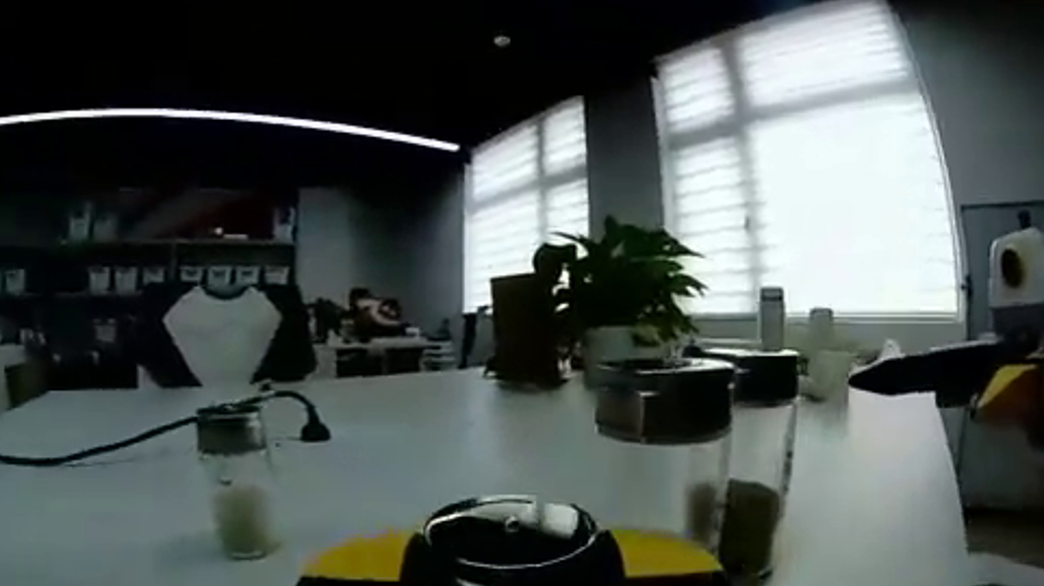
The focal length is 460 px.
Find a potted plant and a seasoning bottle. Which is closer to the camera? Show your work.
Potted plant: at (619, 283), depth ~ 91.5 cm
Seasoning bottle: at (233, 452), depth ~ 21.7 cm
Comparison: 21.7 < 91.5
Closer: seasoning bottle
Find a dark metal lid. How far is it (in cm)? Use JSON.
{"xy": [654, 402], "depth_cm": 15.3}
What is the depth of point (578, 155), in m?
3.31
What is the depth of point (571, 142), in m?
3.35
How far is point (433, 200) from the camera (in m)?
4.95
